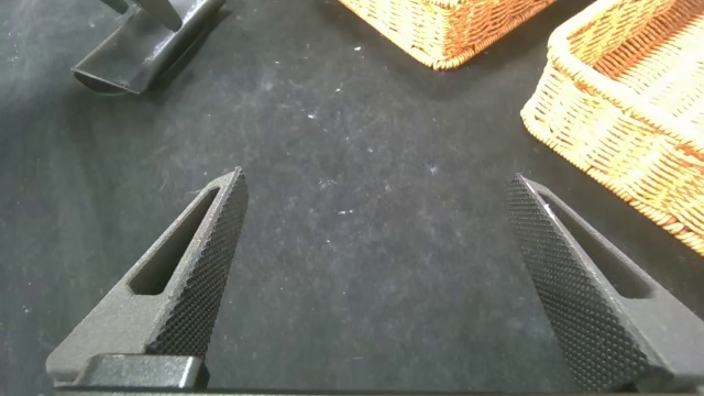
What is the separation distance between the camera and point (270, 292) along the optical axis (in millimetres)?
240

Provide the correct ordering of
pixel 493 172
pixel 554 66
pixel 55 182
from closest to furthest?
pixel 554 66 < pixel 493 172 < pixel 55 182

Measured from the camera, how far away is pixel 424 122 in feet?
0.952

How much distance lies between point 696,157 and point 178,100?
0.390m

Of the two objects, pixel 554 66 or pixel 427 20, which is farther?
pixel 427 20

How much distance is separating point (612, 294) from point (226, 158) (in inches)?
11.13

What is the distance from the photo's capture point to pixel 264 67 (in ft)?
1.146

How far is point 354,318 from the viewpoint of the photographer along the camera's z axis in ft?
0.733

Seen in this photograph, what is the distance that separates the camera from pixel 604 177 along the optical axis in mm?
239

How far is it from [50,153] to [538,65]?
45.1cm

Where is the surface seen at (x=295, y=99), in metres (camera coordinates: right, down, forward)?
(-0.049, -0.092, 0.322)

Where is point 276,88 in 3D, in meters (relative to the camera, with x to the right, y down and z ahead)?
(-0.068, -0.105, 0.333)

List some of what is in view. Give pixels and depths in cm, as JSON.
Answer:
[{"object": "case", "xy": [143, 55], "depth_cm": 34.1}]

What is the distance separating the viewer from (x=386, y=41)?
1.125 ft

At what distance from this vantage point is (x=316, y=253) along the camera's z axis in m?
0.249

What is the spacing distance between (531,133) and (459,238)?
0.345 ft

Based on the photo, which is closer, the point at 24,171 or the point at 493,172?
the point at 493,172

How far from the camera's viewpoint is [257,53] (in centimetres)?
36.1
